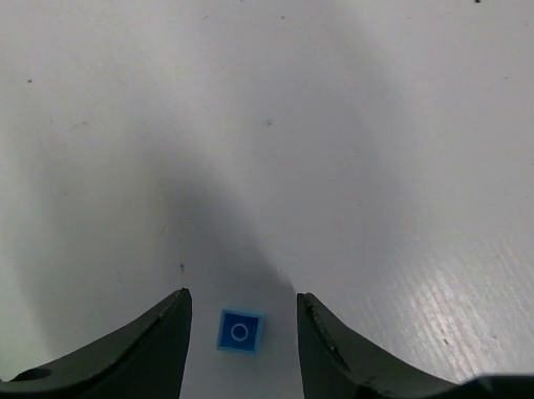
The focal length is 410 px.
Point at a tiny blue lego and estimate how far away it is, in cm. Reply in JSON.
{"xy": [240, 331], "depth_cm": 15.8}
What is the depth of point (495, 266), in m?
0.16
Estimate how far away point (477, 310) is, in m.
0.16
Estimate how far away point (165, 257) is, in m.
0.17
